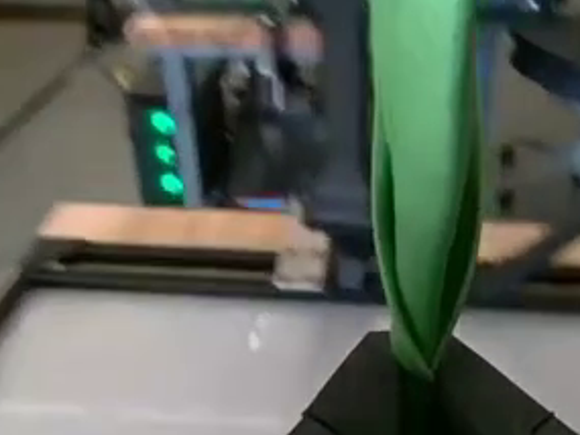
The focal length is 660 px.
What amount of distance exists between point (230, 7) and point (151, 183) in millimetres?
787

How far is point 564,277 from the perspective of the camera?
2.397 feet

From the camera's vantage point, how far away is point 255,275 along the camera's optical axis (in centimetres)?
75.4

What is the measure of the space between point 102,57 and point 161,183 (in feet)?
6.395

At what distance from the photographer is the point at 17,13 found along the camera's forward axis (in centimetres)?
465.0

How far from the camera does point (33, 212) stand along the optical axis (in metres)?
2.570

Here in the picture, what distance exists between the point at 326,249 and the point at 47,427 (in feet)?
1.142

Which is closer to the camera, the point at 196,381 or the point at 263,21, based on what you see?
the point at 196,381

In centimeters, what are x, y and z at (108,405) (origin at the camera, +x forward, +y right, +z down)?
(61.4, -16.5, 17.4)

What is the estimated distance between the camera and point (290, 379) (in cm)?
63.2

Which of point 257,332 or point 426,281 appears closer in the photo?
point 426,281

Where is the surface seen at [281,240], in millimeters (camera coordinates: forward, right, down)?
(808, -8, 29)

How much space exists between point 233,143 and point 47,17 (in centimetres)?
271.7

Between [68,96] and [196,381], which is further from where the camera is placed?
[68,96]

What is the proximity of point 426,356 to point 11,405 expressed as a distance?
0.619 m

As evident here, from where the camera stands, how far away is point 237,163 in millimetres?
2466

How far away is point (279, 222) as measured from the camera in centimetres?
84.9

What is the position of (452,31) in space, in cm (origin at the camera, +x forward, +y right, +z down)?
(8.2, 2.0, -2.3)

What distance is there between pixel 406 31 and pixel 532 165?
2.770 meters

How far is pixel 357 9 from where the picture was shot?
0.508m

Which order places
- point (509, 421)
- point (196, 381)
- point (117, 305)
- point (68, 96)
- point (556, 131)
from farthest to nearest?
point (68, 96), point (556, 131), point (117, 305), point (196, 381), point (509, 421)

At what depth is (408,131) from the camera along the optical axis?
0.282 ft

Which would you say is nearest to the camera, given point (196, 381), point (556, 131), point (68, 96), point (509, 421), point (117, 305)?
point (509, 421)
